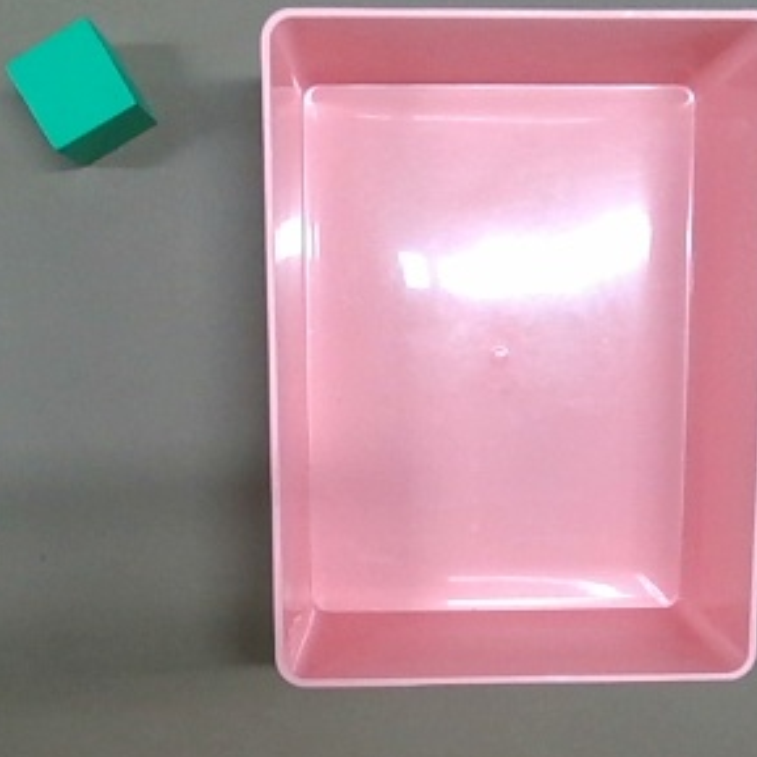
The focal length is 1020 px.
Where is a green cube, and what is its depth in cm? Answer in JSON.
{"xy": [79, 90], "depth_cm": 50.2}
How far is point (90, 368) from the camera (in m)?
0.573
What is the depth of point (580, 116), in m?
0.556
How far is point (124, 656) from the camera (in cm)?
59.9
